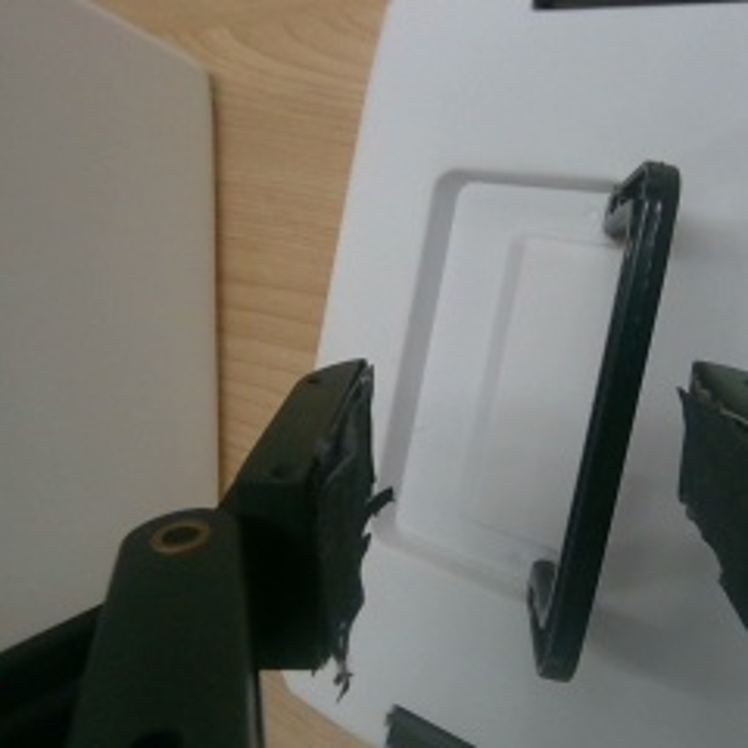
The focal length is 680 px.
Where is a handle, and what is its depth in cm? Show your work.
Pixel: (612, 422)
Edge pixels: (544, 678), (652, 162)
Size in the image = sqrt((652 - 544)**2 + (678 - 162)**2) = 527 px
True size ~ 10.4 cm
Distance from the camera = focal length * true size / size in the image = 680 * 10.4 / 527 = 13.4 cm
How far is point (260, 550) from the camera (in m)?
0.077
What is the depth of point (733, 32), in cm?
15.5
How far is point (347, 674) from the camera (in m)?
0.204
